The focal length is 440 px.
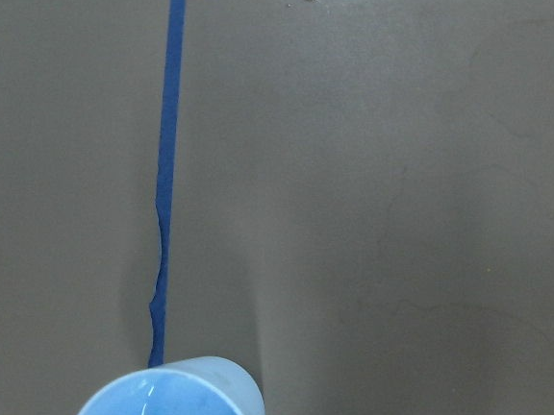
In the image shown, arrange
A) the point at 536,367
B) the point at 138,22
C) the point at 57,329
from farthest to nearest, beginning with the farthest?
the point at 138,22, the point at 57,329, the point at 536,367

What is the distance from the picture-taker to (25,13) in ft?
0.928

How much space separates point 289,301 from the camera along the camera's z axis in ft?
0.796

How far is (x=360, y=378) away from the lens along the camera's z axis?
234mm

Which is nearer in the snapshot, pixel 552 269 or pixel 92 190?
pixel 552 269

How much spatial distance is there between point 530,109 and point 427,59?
6.3 cm

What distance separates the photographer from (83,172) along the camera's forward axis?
0.865ft

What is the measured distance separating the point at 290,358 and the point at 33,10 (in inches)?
10.65

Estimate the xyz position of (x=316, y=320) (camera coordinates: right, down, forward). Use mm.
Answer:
(21, 61, 240)

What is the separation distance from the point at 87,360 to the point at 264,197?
0.136 metres

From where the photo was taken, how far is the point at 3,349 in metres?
0.252

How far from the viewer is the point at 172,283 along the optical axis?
0.818ft

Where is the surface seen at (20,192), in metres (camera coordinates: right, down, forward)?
(-0.156, -0.009, 0.265)

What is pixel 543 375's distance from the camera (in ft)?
0.744

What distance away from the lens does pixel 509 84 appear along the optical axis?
0.824 ft

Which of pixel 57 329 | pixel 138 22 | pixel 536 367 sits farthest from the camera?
pixel 138 22

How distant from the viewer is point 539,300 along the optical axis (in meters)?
0.233

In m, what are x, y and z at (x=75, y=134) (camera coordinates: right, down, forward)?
(-0.123, -0.045, 0.268)

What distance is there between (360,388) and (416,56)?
0.615 ft

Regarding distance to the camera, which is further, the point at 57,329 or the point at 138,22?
the point at 138,22

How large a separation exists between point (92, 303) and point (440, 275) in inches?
7.65

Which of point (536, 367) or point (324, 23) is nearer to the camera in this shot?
point (536, 367)

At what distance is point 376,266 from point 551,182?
10.4 centimetres
